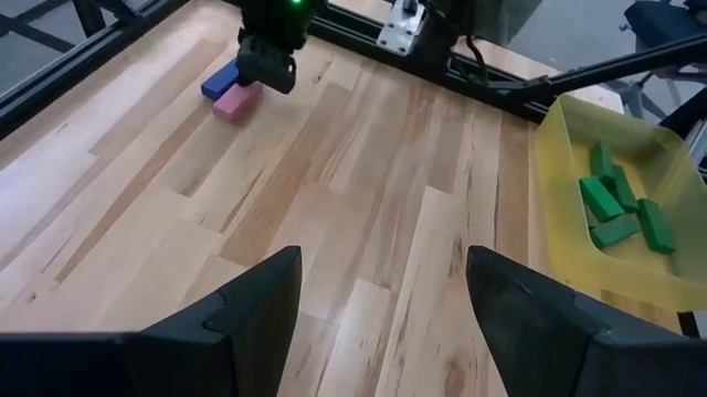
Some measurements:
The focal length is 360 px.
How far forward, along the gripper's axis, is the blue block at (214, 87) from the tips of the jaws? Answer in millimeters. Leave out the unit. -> 342
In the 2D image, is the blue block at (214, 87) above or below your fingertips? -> above
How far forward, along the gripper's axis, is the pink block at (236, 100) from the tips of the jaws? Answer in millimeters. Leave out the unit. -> 334
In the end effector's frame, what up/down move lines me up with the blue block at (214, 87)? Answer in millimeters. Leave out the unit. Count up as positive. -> 38
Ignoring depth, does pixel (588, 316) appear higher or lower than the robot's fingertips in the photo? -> lower
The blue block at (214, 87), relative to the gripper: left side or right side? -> left
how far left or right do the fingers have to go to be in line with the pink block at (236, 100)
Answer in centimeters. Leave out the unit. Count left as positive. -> 15.0
